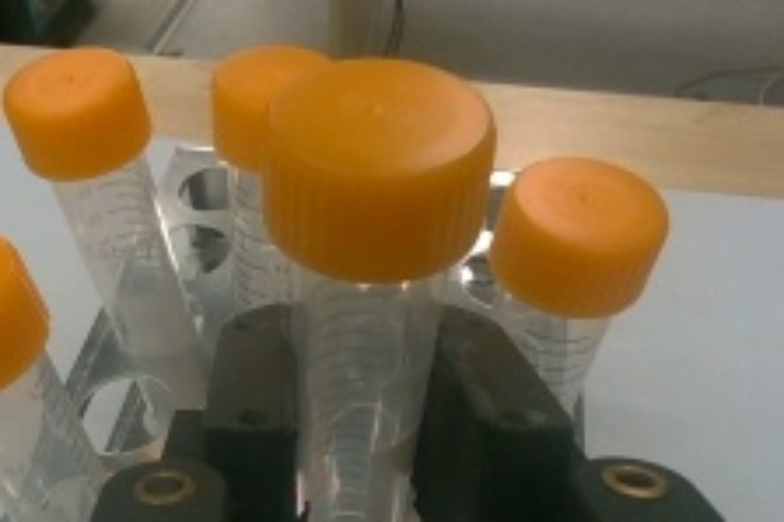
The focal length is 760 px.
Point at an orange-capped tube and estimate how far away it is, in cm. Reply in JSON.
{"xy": [582, 225], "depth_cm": 9.4}
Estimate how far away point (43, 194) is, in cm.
30.6
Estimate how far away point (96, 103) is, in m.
0.11
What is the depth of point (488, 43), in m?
1.72
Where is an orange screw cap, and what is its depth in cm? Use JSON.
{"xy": [71, 99], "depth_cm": 11.1}
